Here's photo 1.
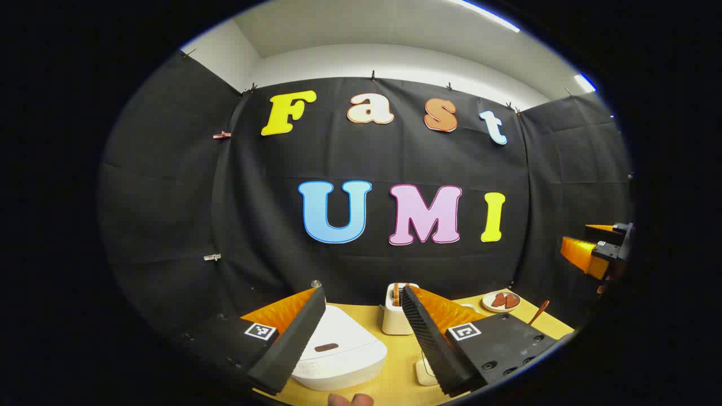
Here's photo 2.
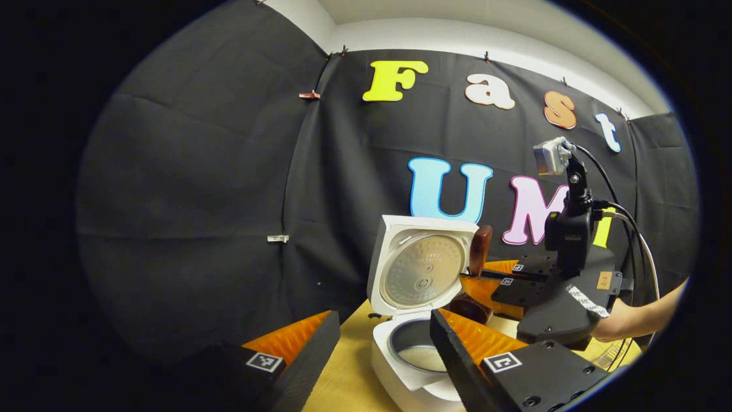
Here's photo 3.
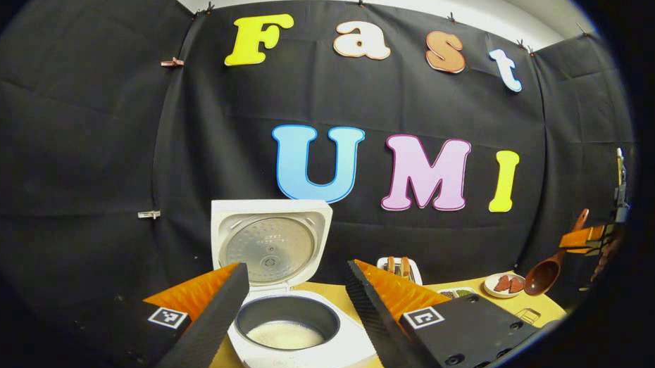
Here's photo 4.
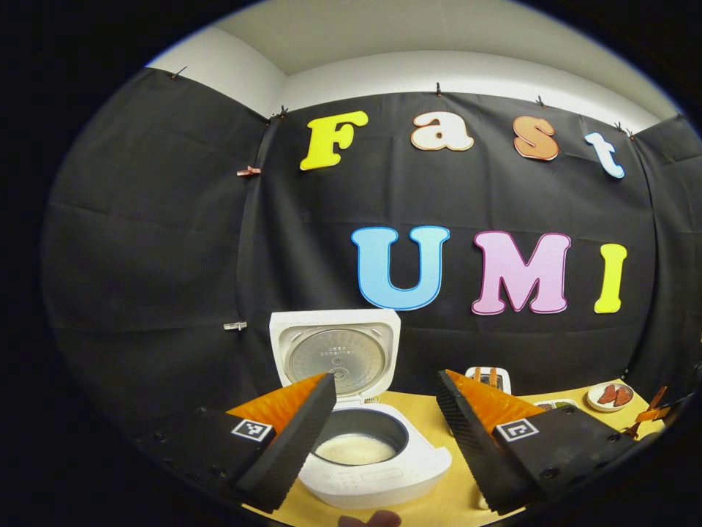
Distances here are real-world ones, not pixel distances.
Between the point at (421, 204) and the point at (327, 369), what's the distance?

Straight line: 24.7 inches.

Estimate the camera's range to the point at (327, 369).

I'd estimate 16.3 inches.

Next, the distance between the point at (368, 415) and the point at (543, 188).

It's about 36.3 inches.

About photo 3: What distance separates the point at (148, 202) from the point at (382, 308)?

That's roughly 37.0 inches.

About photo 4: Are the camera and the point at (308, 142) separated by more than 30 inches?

Yes.

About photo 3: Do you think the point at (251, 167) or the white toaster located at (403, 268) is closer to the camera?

It's the white toaster located at (403, 268).

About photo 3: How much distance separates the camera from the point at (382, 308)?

The depth is 3.6 inches.

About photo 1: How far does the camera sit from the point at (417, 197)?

Maybe 30.7 inches.

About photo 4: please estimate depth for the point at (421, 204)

Roughly 28.9 inches.

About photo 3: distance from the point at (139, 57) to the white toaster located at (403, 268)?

Looks like 47.6 inches.

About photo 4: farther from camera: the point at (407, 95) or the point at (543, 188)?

My answer is the point at (407, 95).

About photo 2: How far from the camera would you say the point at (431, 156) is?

30.0 inches or so.

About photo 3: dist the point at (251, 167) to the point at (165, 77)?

Straight line: 24.0 inches.

